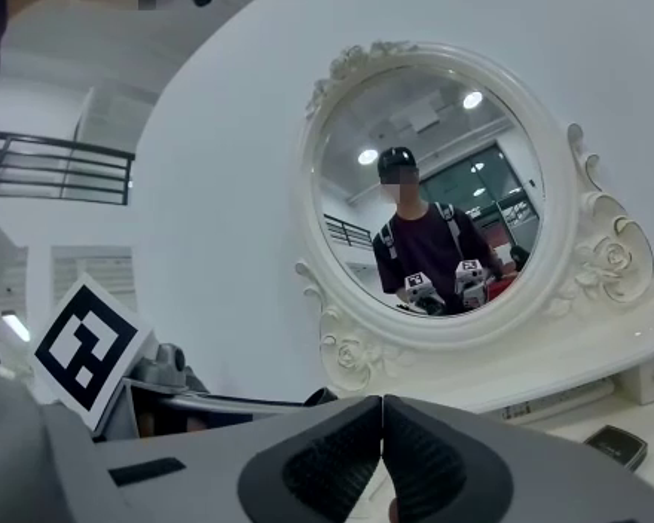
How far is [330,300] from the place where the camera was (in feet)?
1.554

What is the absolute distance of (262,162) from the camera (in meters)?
0.658

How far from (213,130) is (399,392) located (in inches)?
43.51

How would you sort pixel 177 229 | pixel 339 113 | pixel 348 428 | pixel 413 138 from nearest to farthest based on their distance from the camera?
pixel 348 428 → pixel 413 138 → pixel 339 113 → pixel 177 229

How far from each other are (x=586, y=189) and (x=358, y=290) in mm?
448

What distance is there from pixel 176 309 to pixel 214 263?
1.590ft

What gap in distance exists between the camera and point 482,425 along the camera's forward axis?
0.054m

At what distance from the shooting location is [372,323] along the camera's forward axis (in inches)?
15.90

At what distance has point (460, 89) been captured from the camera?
365mm

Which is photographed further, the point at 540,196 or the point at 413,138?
the point at 413,138

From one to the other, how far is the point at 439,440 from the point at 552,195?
409 mm

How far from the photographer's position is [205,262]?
2.811 ft

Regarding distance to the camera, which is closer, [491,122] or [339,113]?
[491,122]

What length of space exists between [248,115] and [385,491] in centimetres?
100.7

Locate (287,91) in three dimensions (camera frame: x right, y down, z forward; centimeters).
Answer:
(-13.6, -49.6, 60.4)

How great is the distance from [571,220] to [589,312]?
151 mm

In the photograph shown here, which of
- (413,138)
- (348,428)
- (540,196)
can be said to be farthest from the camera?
(413,138)

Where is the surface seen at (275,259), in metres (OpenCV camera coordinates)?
(-0.140, -0.007, 0.626)

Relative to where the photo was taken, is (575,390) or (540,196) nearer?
(575,390)

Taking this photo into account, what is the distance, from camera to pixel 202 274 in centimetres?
87.2

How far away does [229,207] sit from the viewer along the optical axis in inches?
29.75

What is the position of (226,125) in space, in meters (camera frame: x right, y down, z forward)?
(-0.391, -0.504, 0.793)

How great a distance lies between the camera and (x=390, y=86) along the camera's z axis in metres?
0.458
